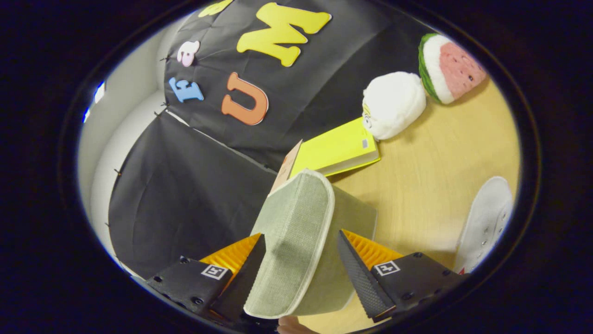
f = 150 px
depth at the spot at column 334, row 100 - 52.4 centimeters.
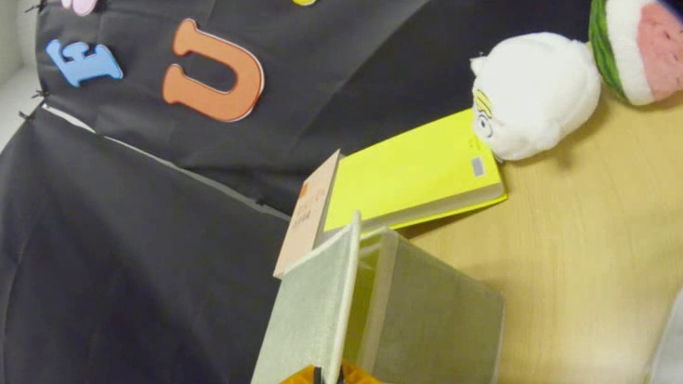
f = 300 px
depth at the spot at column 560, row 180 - 25.9 centimeters.
